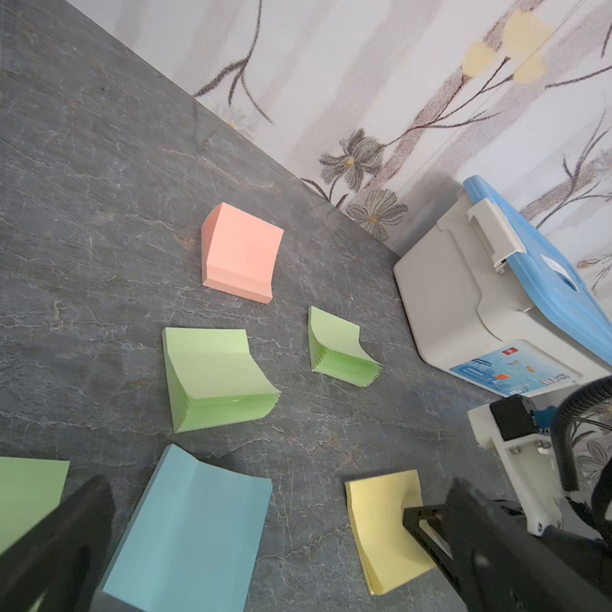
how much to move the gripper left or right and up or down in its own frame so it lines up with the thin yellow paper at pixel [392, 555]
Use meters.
Move the gripper 0.104 meters to the right and 0.229 meters down.
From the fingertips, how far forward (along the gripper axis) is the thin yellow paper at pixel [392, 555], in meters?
About 0.109 meters.
